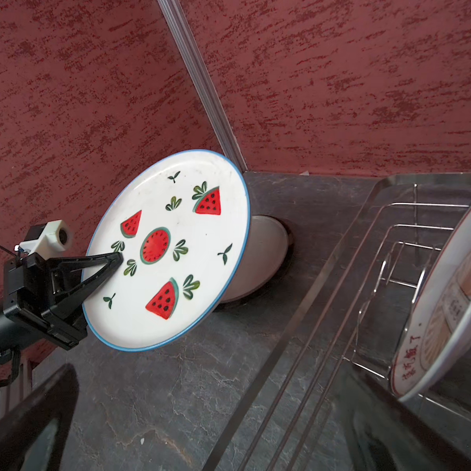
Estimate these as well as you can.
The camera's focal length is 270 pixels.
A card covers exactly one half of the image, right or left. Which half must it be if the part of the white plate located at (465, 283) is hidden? right
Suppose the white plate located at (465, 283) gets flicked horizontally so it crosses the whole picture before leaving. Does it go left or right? left
